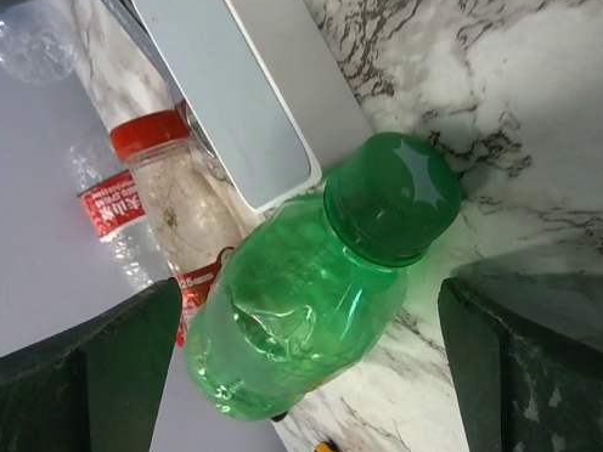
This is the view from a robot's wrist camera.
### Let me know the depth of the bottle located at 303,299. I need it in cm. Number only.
13.0

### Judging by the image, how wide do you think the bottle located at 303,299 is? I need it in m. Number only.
0.047

